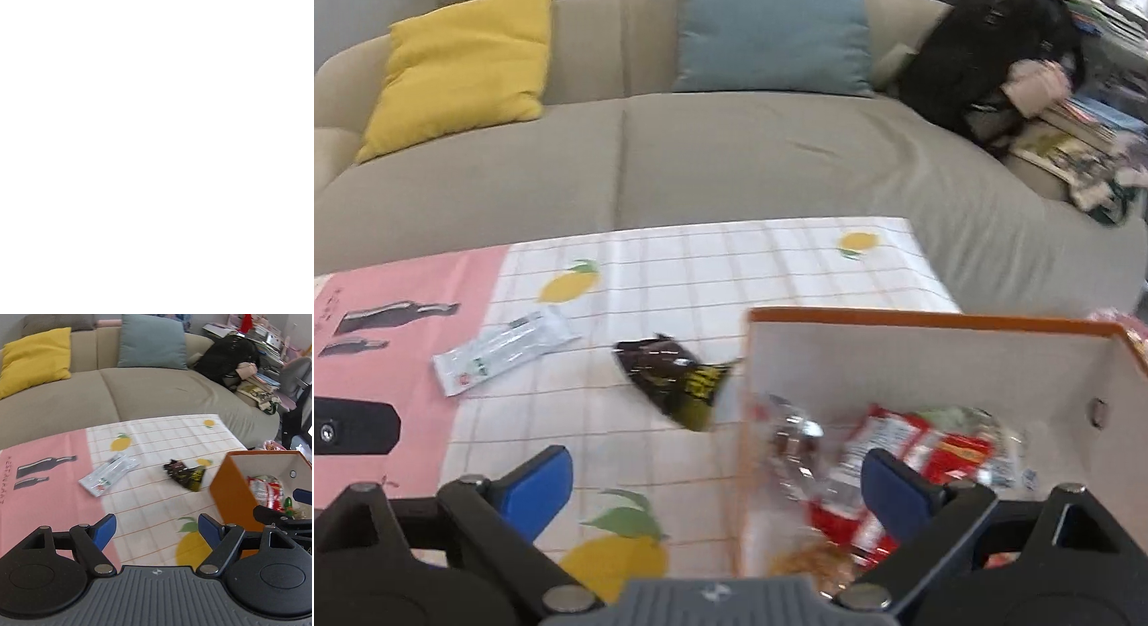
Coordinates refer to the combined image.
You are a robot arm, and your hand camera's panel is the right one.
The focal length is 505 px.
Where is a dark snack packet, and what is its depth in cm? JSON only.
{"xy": [672, 381], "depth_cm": 39.2}
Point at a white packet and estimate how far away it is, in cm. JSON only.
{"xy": [504, 347], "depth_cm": 43.4}
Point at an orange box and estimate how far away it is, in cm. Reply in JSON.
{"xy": [927, 321], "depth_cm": 30.4}
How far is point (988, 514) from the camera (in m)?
0.07
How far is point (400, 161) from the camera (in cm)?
82.0
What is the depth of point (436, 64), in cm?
88.5
